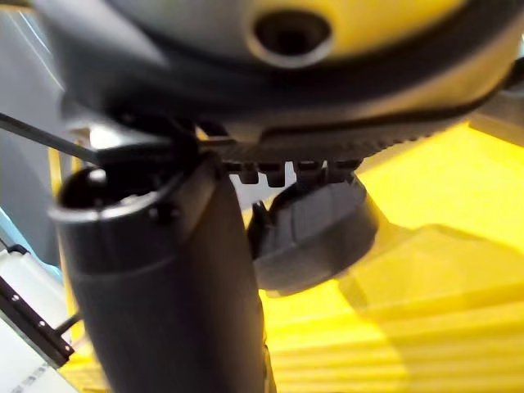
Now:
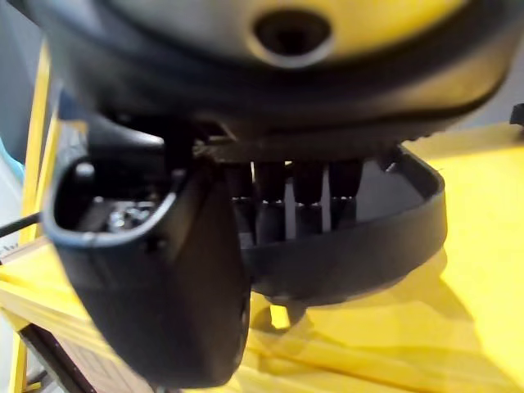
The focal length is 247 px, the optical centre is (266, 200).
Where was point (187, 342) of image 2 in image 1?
on the gripper
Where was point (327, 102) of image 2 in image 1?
on the gripper
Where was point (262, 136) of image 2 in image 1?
on the gripper
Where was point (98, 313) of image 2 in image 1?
on the gripper
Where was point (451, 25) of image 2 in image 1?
on the gripper
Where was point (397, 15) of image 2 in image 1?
on the gripper
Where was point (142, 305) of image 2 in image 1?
on the gripper
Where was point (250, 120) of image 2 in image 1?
on the gripper
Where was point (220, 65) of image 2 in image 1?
on the gripper
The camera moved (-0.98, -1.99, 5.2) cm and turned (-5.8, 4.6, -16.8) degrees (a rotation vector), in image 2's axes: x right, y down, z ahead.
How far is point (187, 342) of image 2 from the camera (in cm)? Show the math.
In image 1: it moves with the camera, so can't triangulate
Estimated depth ≈ 6.1 cm
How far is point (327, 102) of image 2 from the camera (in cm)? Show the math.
In image 1: it moves with the camera, so can't triangulate
Estimated depth ≈ 5.8 cm
